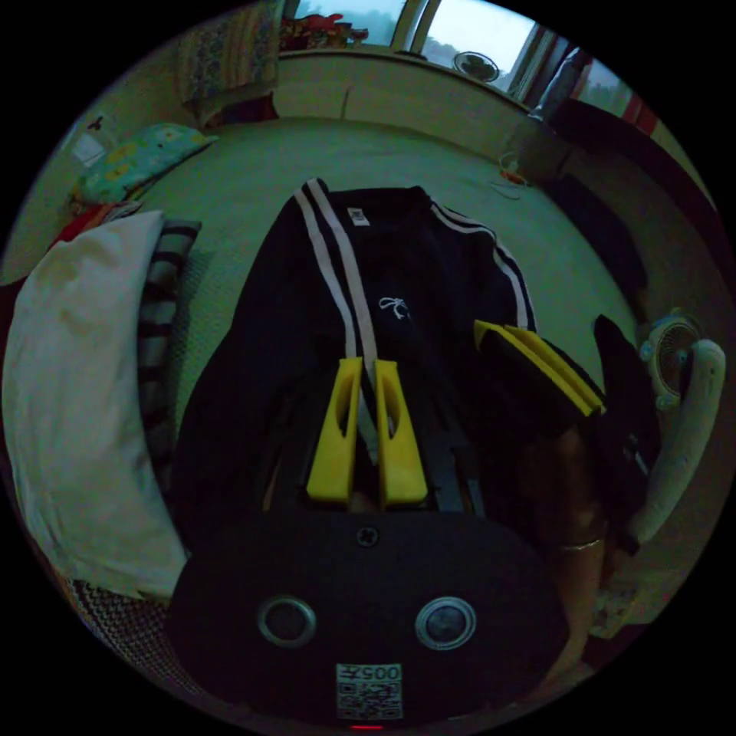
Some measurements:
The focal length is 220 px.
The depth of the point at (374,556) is 4 centimetres.
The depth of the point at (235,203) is 29 centimetres.
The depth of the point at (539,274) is 38 centimetres.
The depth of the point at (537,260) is 40 centimetres.
